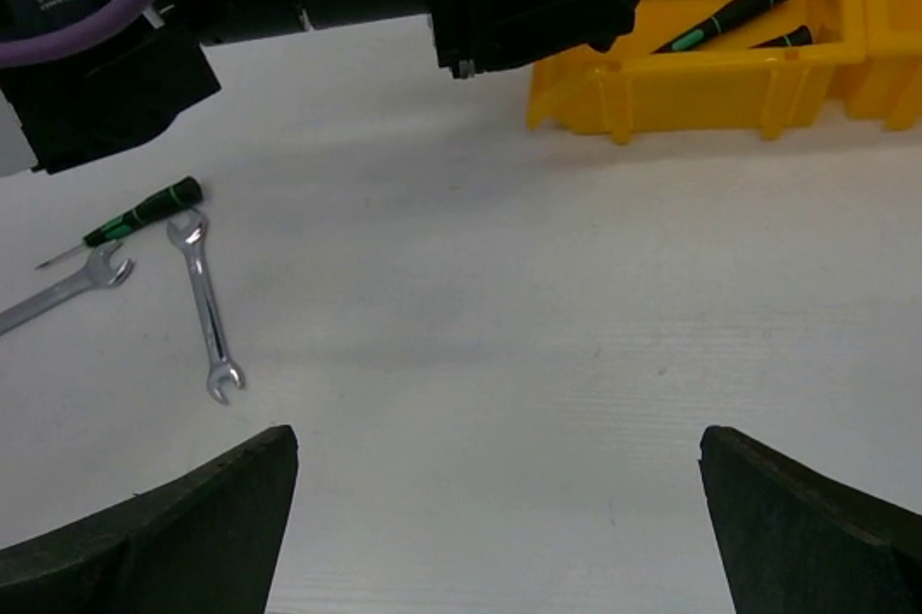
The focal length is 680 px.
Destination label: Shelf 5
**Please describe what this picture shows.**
The picture shows a pale work surface with wrenches and a screwdriver on the left, yellow bins holding tools at the upper right, and dark robotic equipment along the top and at the lower corners.

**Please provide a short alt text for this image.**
Hand tools and yellow bins rest on a pale tabletop beneath robotic equipment.

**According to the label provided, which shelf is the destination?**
Shelf 5

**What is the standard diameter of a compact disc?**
12 centimetres

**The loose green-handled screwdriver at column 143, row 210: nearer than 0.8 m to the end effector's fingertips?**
Yes

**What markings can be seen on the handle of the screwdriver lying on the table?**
The dark handle has lighter green markings.

